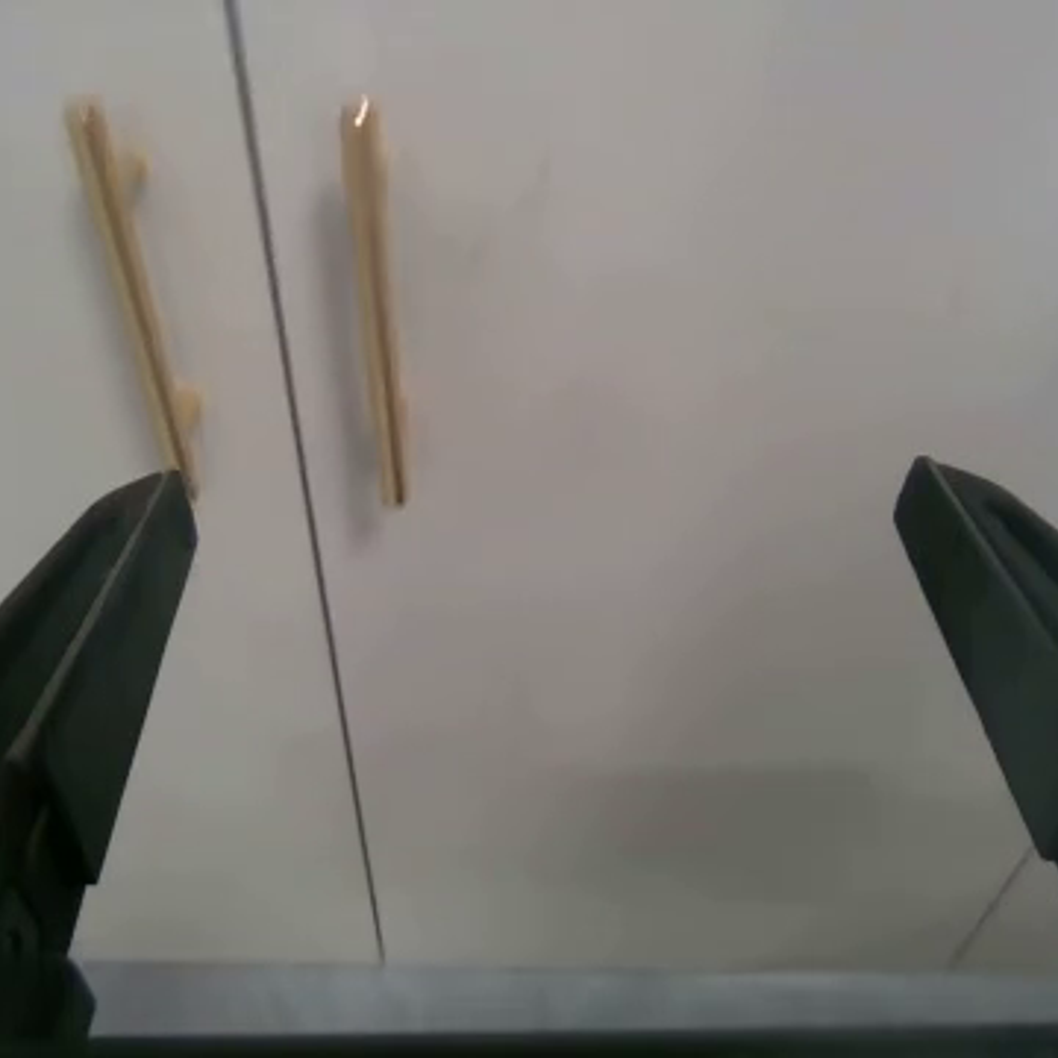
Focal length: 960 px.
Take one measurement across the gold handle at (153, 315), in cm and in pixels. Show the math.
Real size ≈ 12.6 cm
Edges: (91, 100), (190, 441)
Size in pixels = √((190 − 91)² + (441 − 100)²) = 355 px
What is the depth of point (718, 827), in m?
0.565
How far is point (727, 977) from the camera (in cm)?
73.5
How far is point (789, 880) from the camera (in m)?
0.609
